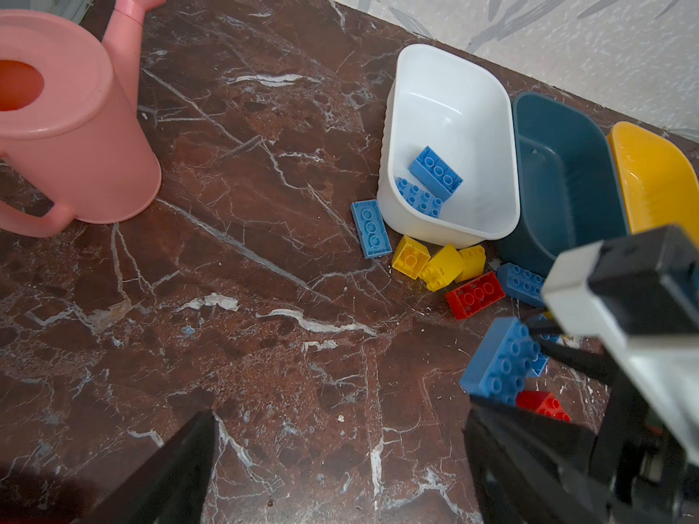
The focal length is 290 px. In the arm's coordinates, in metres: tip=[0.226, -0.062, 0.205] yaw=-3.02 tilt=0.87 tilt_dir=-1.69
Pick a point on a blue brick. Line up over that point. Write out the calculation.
Blue brick: pixel (374, 239)
Spot straight below the gripper: (281, 397)
Error right in the picture ≈ 0.095 m
Error up in the picture ≈ 0.157 m
Picture right, in the arm's axes = (cos(yaw), sin(yaw)) = (cos(-3.02), sin(-3.02)) = (-0.993, -0.121)
Picture up, in the arm's axes = (-sin(yaw), cos(yaw)) = (0.121, -0.993)
Move = error right × picture right + error up × picture up = 0.095 × (-0.993, -0.121) + 0.157 × (0.121, -0.993) = (-0.075, -0.167) m
Target = tip + move = (0.226, -0.062) + (-0.075, -0.167) = (0.151, -0.229) m
Length of the move = √((-0.075)² + (-0.167)²) = 0.183 m
Lined up to begin with (within 0.02 m)? 0.183 ≥ 0.02, so no
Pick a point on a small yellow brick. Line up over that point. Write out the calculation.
Small yellow brick: pixel (473, 255)
Spot straight below the gripper: (281, 397)
Error right in the picture ≈ 0.207 m
Error up in the picture ≈ 0.140 m
Picture right, in the arm's axes = (cos(yaw), sin(yaw)) = (cos(-3.02), sin(-3.02)) = (-0.993, -0.121)
Picture up, in the arm's axes = (-sin(yaw), cos(yaw)) = (0.121, -0.993)
Move = error right × picture right + error up × picture up = 0.207 × (-0.993, -0.121) + 0.140 × (0.121, -0.993) = (-0.189, -0.164) m
Target = tip + move = (0.226, -0.062) + (-0.189, -0.164) = (0.037, -0.226) m
Length of the move = √((-0.189)² + (-0.164)²) = 0.250 m
Lined up to begin with (within 0.02 m)? 0.250 ≥ 0.02, so no
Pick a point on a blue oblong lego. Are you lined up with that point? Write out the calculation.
Blue oblong lego: pixel (522, 284)
Spot straight below the gripper: (281, 397)
Error right in the picture ≈ 0.283 m
Error up in the picture ≈ 0.116 m
Picture right, in the arm's axes = (cos(yaw), sin(yaw)) = (cos(-3.02), sin(-3.02)) = (-0.993, -0.121)
Picture up, in the arm's axes = (-sin(yaw), cos(yaw)) = (0.121, -0.993)
Move = error right × picture right + error up × picture up = 0.283 × (-0.993, -0.121) + 0.116 × (0.121, -0.993) = (-0.267, -0.149) m
Target = tip + move = (0.226, -0.062) + (-0.267, -0.149) = (-0.041, -0.211) m
Length of the move = √((-0.267)² + (-0.149)²) = 0.306 m
Lined up (within 0.02 m)? 0.306 ≥ 0.02, so no
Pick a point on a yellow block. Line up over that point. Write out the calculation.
Yellow block: pixel (412, 255)
Spot straight below the gripper: (281, 397)
Error right in the picture ≈ 0.132 m
Error up in the picture ≈ 0.135 m
Picture right, in the arm's axes = (cos(yaw), sin(yaw)) = (cos(-3.02), sin(-3.02)) = (-0.993, -0.121)
Picture up, in the arm's axes = (-sin(yaw), cos(yaw)) = (0.121, -0.993)
Move = error right × picture right + error up × picture up = 0.132 × (-0.993, -0.121) + 0.135 × (0.121, -0.993) = (-0.115, -0.150) m
Target = tip + move = (0.226, -0.062) + (-0.115, -0.150) = (0.111, -0.212) m
Length of the move = √((-0.115)² + (-0.150)²) = 0.189 m
Lined up to begin with (within 0.02 m)? 0.189 ≥ 0.02, so no
